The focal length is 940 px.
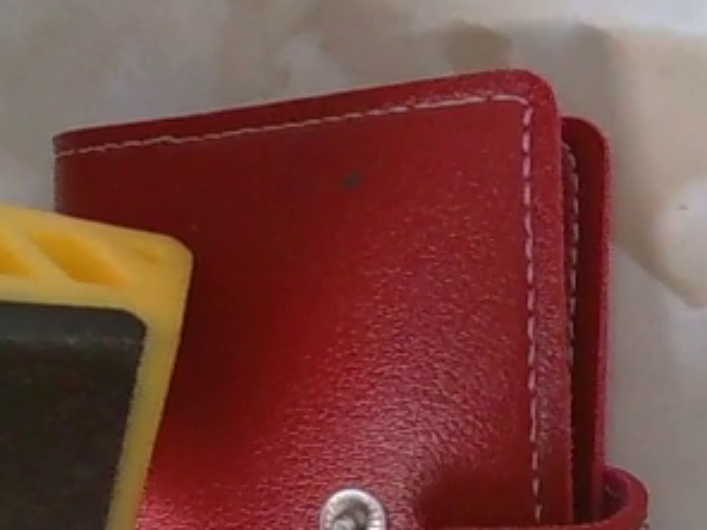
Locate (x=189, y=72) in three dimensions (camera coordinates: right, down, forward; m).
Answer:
(-0.024, -0.028, 0.138)

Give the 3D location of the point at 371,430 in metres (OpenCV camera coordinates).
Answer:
(0.002, 0.019, 0.109)

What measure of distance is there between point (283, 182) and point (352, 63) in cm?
2.3

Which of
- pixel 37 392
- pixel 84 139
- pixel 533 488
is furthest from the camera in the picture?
pixel 84 139

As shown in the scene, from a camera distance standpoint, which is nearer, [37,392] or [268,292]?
[37,392]

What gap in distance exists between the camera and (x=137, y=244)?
0.353 ft

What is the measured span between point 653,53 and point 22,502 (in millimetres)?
84

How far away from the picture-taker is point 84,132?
128mm

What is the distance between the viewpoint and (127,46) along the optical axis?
0.467ft

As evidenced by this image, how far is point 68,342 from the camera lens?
0.247 ft

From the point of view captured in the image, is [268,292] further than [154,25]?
No

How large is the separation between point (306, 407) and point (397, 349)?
0.014m

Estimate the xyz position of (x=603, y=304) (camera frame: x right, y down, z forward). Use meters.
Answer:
(0.029, 0.005, 0.110)

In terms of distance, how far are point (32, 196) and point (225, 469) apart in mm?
62

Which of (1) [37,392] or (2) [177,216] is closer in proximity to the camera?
(1) [37,392]

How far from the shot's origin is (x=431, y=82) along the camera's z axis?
0.357 ft

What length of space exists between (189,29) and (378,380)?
62 millimetres

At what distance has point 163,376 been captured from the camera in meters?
0.088

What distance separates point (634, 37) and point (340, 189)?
0.039m

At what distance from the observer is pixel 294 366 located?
11.3 cm

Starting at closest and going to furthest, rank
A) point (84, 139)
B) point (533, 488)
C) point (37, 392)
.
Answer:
point (37, 392) → point (533, 488) → point (84, 139)

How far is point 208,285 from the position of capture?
11.8cm

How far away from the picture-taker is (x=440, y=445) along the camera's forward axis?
10.6 cm
